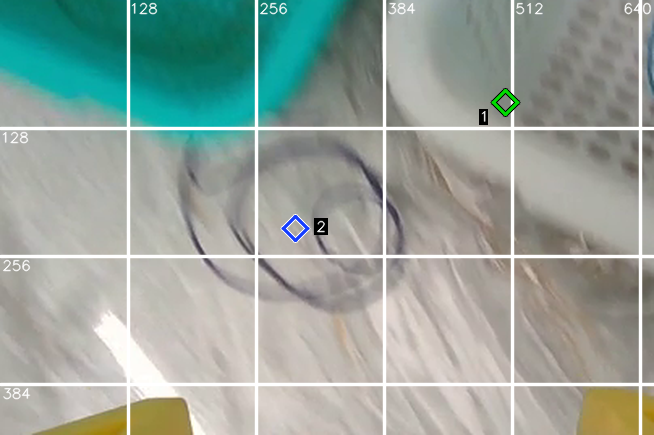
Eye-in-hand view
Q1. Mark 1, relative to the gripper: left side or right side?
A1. right

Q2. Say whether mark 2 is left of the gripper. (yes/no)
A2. yes

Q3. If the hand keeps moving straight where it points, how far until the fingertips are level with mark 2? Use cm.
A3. approx. 18.5 centimeters

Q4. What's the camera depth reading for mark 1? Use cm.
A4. approx. 28.0 centimeters

